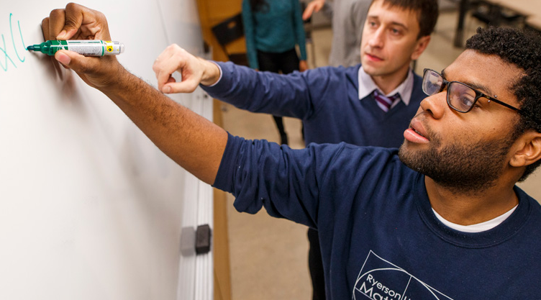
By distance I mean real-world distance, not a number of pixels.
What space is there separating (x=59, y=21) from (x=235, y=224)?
96.4 inches

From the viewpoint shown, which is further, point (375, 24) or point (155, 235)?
point (375, 24)

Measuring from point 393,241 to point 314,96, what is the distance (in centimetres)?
65

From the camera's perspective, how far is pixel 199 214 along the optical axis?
1509 millimetres

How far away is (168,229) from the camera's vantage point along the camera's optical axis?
1.09 m

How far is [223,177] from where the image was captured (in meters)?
0.87

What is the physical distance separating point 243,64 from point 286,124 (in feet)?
2.81

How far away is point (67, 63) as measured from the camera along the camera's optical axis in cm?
55

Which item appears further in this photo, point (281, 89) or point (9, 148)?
point (281, 89)

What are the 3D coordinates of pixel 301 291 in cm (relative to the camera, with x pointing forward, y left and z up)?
(237, -19, -88)

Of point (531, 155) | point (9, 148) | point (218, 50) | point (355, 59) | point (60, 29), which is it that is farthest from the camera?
point (218, 50)

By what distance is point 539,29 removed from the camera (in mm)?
3445

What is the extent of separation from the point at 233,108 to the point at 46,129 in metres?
3.74

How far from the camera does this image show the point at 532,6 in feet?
12.4

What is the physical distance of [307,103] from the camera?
1400 mm

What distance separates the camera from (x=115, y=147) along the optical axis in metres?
0.78

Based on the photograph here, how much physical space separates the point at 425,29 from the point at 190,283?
122 centimetres

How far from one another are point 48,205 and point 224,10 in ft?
14.0

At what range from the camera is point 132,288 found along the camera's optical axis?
0.75 meters

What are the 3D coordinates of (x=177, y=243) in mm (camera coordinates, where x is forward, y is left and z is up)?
(1166, 288, -288)

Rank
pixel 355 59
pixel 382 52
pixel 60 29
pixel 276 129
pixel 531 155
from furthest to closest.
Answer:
1. pixel 276 129
2. pixel 355 59
3. pixel 382 52
4. pixel 531 155
5. pixel 60 29

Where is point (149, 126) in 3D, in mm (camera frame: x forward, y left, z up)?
(754, 246, 47)

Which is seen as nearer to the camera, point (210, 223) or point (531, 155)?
point (531, 155)
